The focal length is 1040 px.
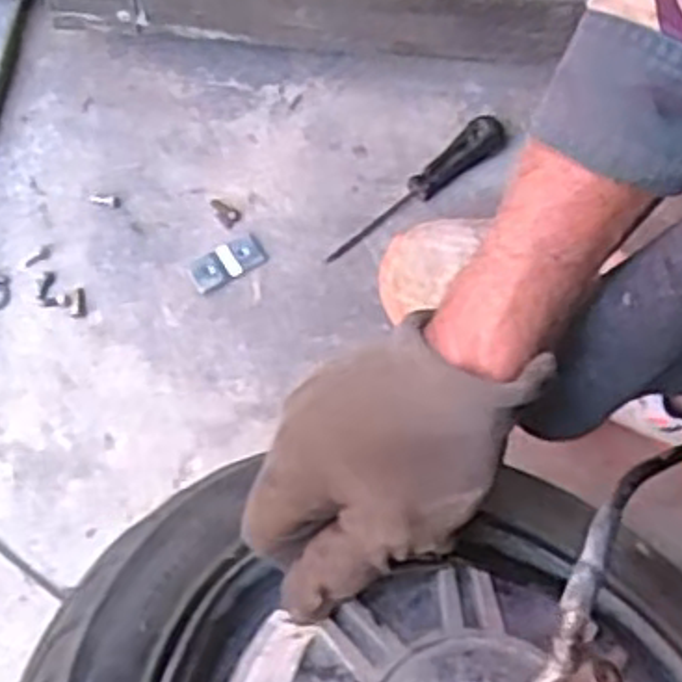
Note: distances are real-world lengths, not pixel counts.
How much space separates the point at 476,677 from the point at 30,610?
0.862 feet

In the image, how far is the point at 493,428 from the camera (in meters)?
0.40

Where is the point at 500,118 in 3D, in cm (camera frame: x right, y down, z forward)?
(11.1, -15.6, 71.5)

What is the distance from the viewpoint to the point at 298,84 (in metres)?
0.72

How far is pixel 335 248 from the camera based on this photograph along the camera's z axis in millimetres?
673

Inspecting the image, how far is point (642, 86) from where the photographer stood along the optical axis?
0.37 m

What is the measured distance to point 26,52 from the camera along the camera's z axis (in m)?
0.70

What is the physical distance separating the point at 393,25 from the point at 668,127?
0.33m

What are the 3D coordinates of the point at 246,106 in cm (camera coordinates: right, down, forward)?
(-6.6, -16.3, 70.7)

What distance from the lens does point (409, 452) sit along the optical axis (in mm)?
398

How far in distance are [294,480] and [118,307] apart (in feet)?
0.88

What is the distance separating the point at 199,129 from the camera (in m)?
0.70

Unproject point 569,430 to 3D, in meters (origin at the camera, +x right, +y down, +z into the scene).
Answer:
(0.104, 0.039, 0.489)

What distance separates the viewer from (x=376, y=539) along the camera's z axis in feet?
1.34

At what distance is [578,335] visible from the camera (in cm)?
44.0

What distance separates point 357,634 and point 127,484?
0.712 feet
